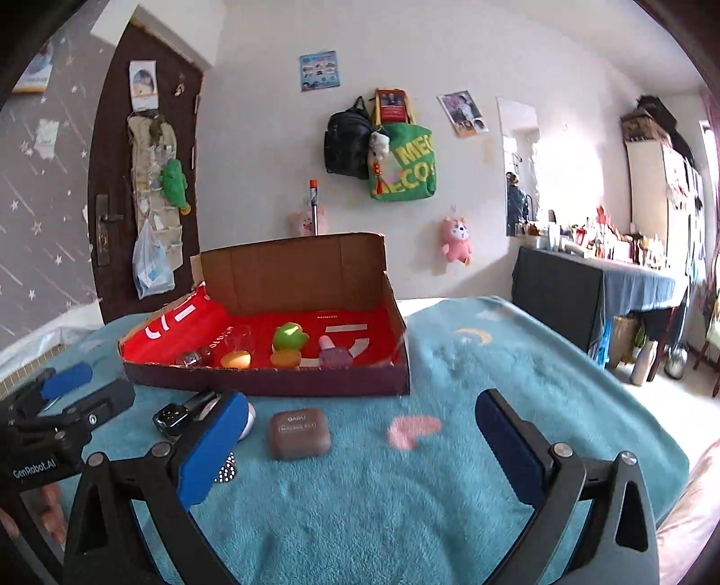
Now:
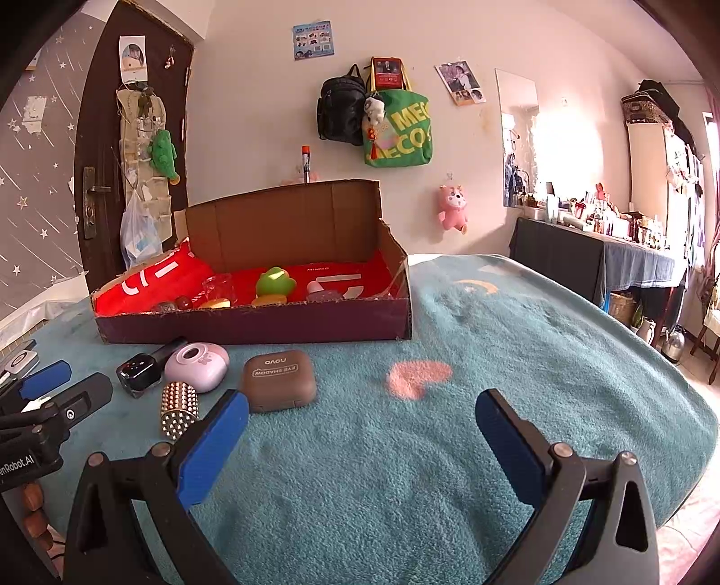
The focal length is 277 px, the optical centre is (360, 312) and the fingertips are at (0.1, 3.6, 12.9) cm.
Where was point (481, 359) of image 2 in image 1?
[467, 414]
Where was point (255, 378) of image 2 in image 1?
[281, 433]
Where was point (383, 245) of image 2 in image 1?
[386, 302]
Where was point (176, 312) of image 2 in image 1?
[204, 369]
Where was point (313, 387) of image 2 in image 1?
[328, 440]
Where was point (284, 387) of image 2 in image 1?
[305, 441]
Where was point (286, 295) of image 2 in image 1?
[300, 350]
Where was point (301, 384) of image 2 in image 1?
[318, 438]
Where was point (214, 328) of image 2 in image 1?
[238, 383]
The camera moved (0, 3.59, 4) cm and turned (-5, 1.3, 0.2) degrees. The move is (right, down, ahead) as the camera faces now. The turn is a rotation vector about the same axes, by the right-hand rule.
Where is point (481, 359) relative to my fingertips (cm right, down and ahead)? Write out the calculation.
Match in image 1: (467, 414)
Lens distortion: too large to triangulate
Depth ≈ 19.5 cm
Right of the camera ≈ 9.2 cm
Down from the camera ≈ 3.6 cm
From the fingertips = (right, down, depth) - fingertips = (9.2, 3.6, 19.5) - (0.1, 3.6, 12.9) = (9.1, 0.0, 6.6) cm
Is that point where the fingertips would close? no
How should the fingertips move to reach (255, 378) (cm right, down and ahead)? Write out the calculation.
Match in image 1: (281, 433)
Lens distortion: too large to triangulate
Depth ≈ 16.1 cm
Right of the camera ≈ -6.6 cm
Down from the camera ≈ 4.1 cm
From the fingertips = (right, down, depth) - fingertips = (-6.6, 4.1, 16.1) - (0.1, 3.6, 12.9) = (-6.7, 0.5, 3.2) cm
Is that point where the fingertips would close? no
